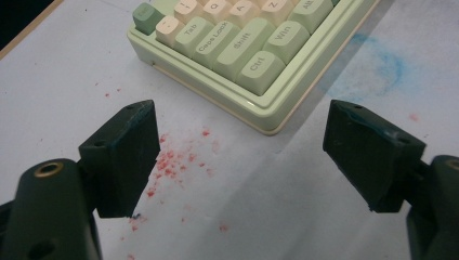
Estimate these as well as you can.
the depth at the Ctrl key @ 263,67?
12 cm

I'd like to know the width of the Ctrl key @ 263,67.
2 cm

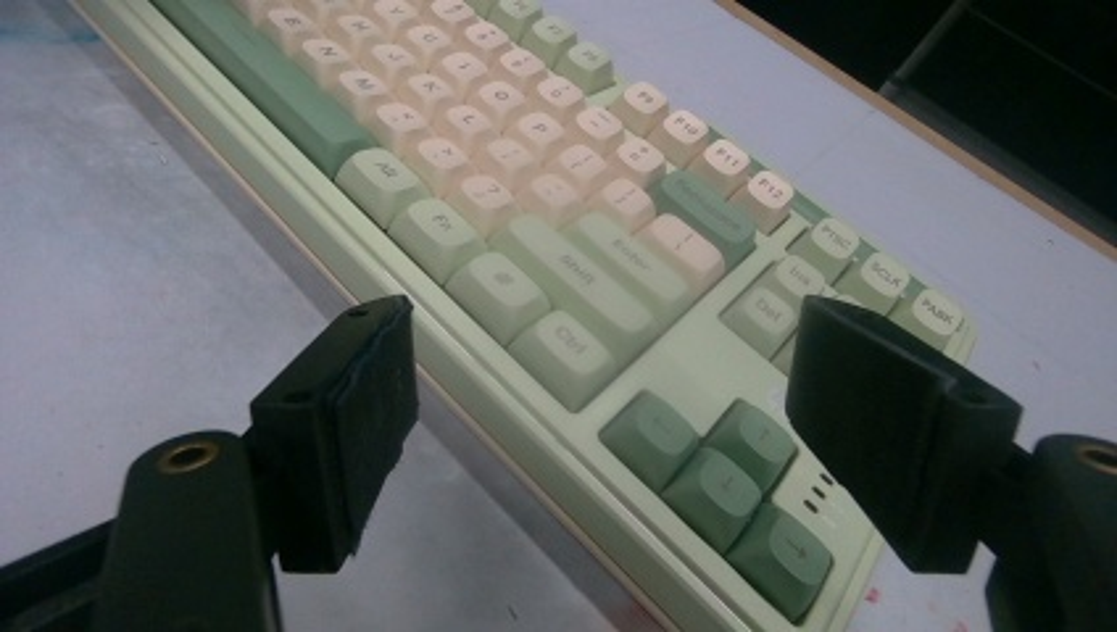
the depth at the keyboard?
17 cm

